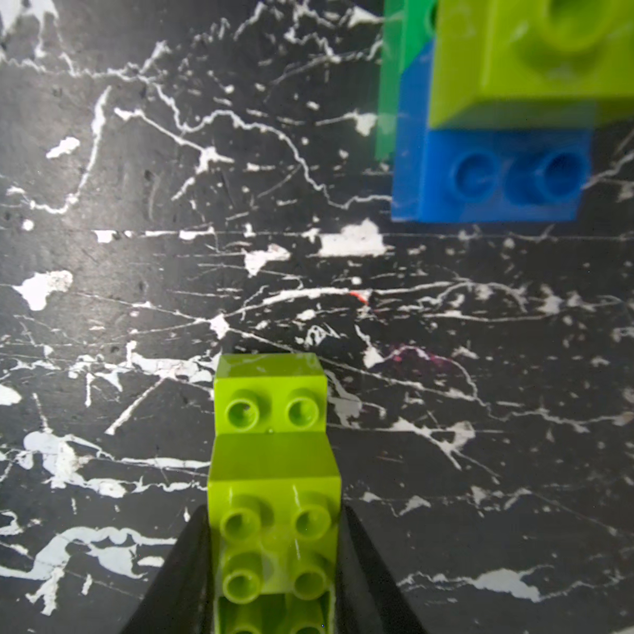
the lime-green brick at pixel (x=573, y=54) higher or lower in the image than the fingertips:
Higher.
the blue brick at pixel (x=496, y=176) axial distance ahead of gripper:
0.3 inches.
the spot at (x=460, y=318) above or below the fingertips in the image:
Above.
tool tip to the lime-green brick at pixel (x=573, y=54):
4.1 inches.
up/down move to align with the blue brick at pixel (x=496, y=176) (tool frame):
Up: 3.2 inches.
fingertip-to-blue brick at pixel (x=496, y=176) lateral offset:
Right: 1.6 inches.
